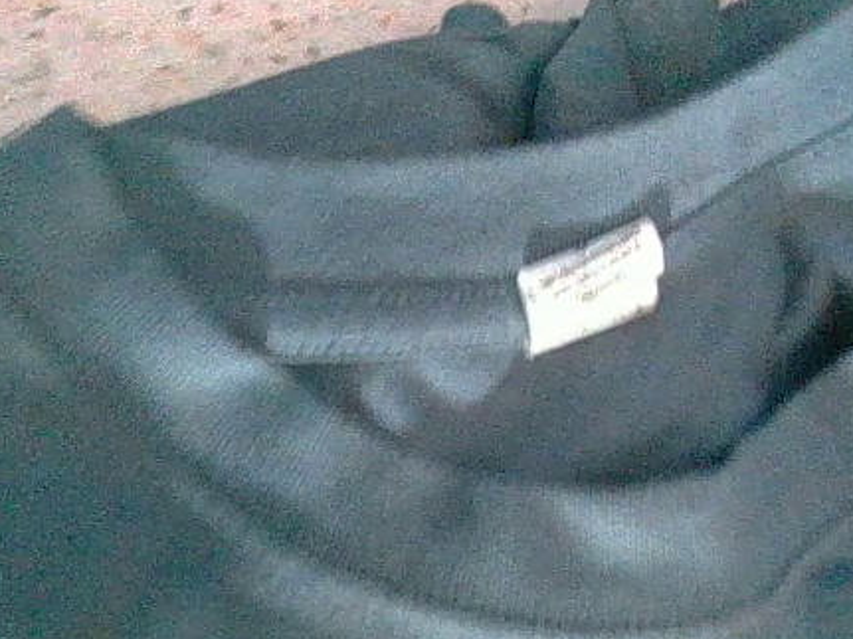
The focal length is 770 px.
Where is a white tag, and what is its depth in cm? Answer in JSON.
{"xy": [586, 289], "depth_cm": 13.2}
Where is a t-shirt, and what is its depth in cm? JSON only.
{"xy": [485, 378], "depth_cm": 13.7}
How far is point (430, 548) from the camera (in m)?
0.131
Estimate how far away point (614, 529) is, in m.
0.137
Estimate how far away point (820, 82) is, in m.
0.144
